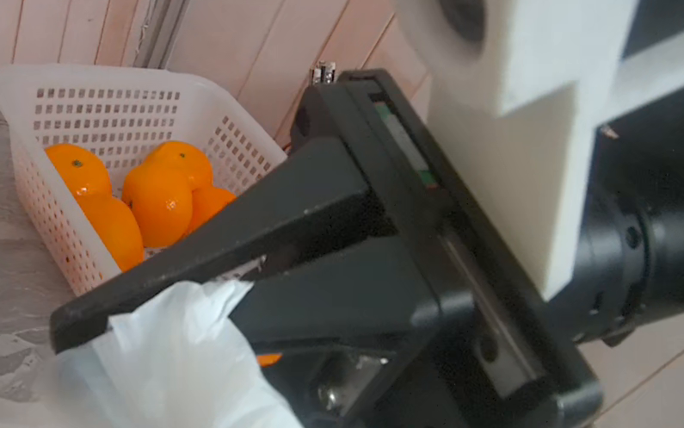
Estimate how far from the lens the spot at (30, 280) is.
About 43.7 cm.
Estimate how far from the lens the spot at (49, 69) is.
About 46.7 cm.
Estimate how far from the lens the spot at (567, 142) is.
About 10.2 cm.
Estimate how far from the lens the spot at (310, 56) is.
About 72.6 cm.
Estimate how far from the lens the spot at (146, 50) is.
About 76.4 cm.
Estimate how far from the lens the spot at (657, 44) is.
About 9.5 cm.
